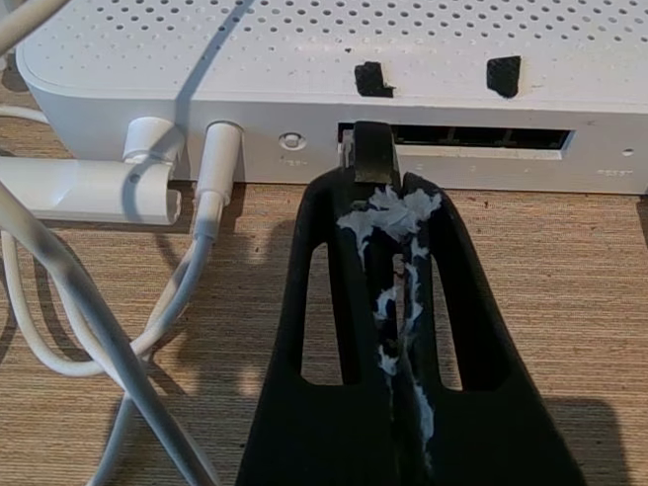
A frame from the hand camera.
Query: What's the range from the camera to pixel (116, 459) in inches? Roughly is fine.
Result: 6 in.
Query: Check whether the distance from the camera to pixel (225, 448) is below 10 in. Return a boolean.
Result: True
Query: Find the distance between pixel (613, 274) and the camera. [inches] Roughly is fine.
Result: 6 in.
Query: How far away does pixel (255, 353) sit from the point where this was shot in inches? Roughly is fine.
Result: 6 in.
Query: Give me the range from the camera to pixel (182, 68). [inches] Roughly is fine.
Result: 6 in.
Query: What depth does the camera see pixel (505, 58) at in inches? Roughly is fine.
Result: 6 in.
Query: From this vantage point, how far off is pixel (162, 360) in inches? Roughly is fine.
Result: 6 in.
